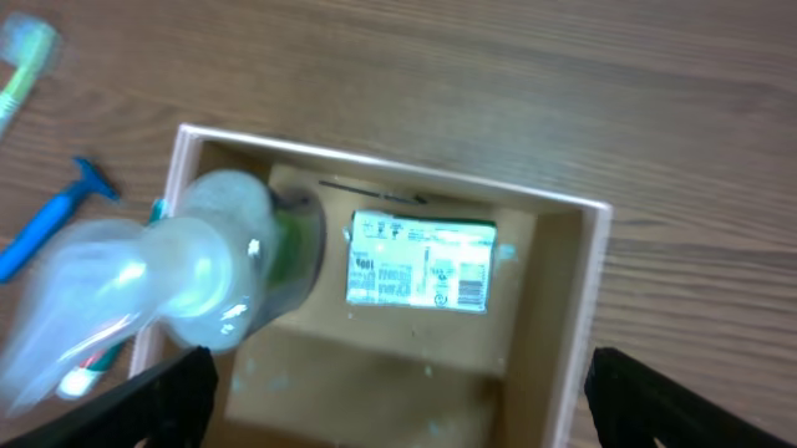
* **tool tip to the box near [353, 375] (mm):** 195
